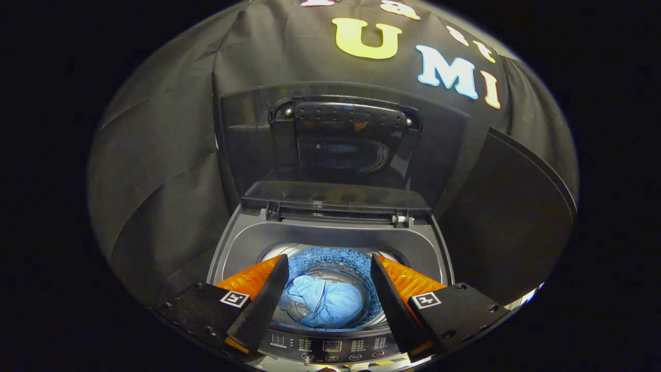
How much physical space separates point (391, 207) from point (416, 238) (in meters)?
0.081

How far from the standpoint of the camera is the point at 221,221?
0.597 metres

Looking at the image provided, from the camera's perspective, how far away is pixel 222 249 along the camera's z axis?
0.633 feet

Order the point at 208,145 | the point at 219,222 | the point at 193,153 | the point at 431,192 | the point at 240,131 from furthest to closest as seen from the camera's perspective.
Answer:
the point at 219,222, the point at 208,145, the point at 193,153, the point at 431,192, the point at 240,131

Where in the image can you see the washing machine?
(330, 248)

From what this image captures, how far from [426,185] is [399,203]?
0.060m

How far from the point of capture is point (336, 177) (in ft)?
0.835

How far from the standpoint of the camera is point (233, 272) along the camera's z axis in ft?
0.634

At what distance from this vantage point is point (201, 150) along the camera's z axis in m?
0.465

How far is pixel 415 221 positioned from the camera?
288mm

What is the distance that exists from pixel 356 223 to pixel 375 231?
3.7 cm

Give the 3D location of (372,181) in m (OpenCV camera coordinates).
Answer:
(0.060, -0.021, 0.260)

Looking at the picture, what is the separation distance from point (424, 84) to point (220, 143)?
0.902 metres

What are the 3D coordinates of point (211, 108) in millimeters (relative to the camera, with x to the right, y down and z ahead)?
(-462, -367, 430)

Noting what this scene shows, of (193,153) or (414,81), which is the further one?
(414,81)

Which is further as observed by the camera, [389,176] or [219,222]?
[219,222]

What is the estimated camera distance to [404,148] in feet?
0.712

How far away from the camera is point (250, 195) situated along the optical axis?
258 millimetres
